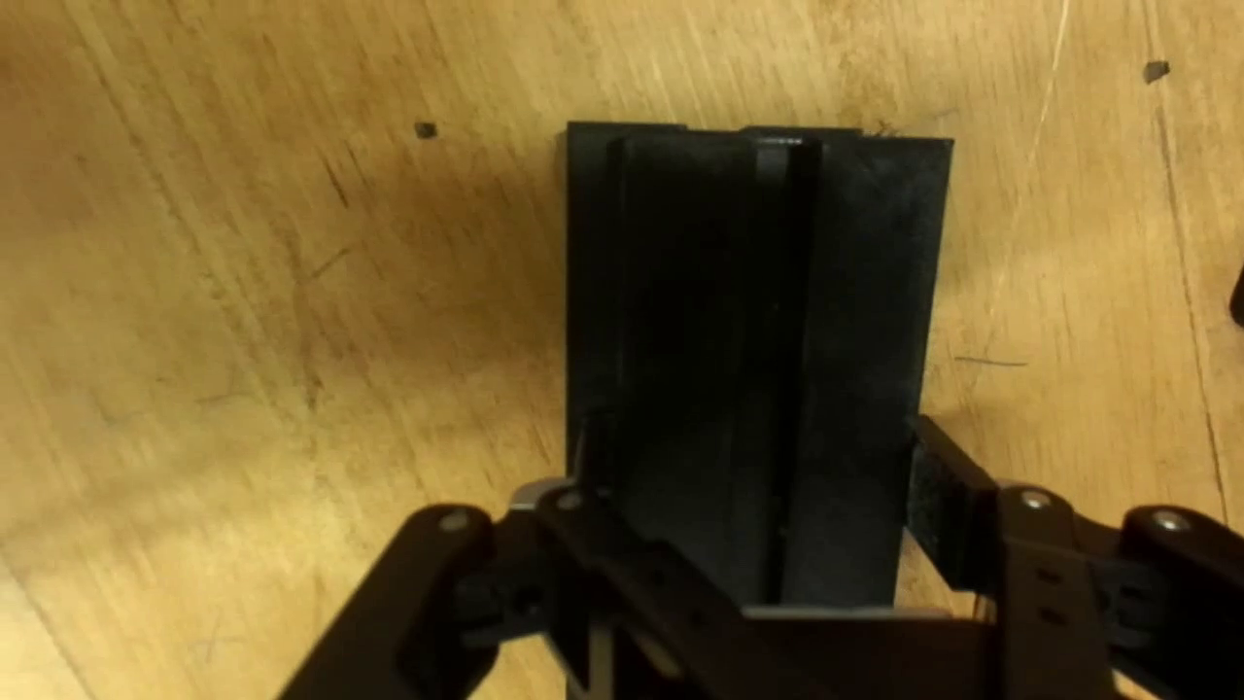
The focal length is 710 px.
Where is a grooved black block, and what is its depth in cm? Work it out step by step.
Position in the image: (753, 234)
Endpoints: (568, 360), (921, 369)
Size in pixels = √((921 - 568)² + (369 - 360)²) = 353 px
Actual size ≈ 7.4 cm
Distance from the camera = focal length · actual size / size in pixels = 710 · 7.4 / 353 = 14.9 cm
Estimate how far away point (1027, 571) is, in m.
0.095
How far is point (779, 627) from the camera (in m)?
0.094
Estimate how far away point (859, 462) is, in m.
0.151
